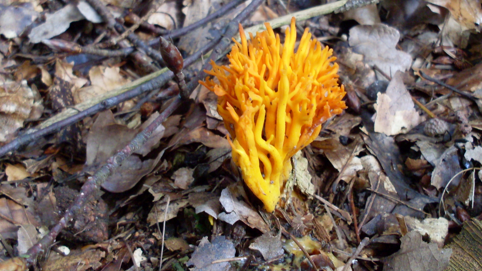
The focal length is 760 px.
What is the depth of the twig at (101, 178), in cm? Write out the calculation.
Edges: (179, 95), (26, 263)
True span ~ 7.2 cm
Apparent span = sqrt((179 - 26)**2 + (263 - 95)**2) = 227 px
Distance = focal length * true span / apparent span = 760 * 7.2 / 227 = 24.1 cm
